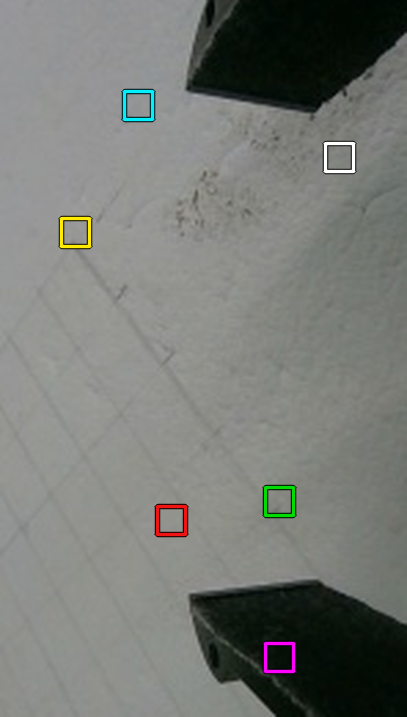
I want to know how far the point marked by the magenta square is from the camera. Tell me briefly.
2.9in or so.
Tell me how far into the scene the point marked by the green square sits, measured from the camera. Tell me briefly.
Somewhere near 5.5in.
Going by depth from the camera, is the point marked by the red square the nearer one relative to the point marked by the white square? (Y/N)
N.
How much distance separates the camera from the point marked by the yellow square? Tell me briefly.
It's roughly 7.0in from the lens.
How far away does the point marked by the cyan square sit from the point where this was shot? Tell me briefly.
About 6.5in from the camera.
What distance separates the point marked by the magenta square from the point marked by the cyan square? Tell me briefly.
Straight line: 5.6in.
